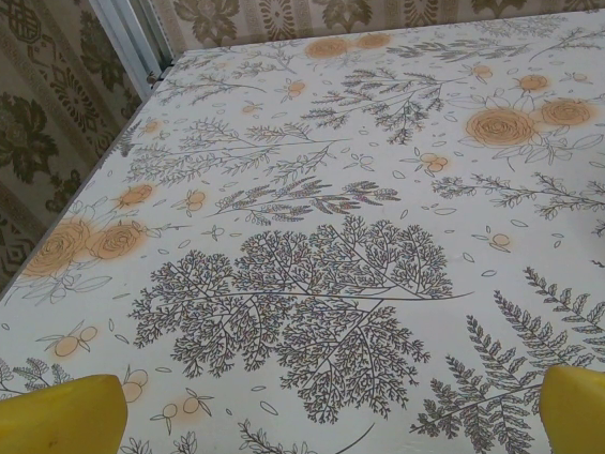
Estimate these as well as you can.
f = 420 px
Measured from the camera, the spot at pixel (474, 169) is 23 centimeters away.
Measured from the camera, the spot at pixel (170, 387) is 18 centimeters away.
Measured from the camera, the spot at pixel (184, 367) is 18 centimeters away.
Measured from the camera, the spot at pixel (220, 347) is 19 centimeters away.
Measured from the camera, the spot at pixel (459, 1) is 39 centimeters away.
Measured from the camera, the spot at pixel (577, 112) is 25 centimeters away.
